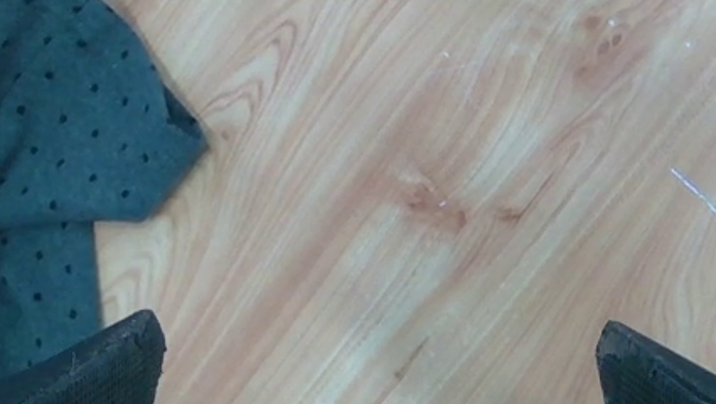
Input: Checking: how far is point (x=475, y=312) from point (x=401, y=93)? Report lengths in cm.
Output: 9.3cm
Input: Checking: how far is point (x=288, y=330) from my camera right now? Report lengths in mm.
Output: 305mm
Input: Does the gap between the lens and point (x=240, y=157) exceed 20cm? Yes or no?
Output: yes
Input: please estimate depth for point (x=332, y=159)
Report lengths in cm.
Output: 30.6cm
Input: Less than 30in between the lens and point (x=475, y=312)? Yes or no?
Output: yes
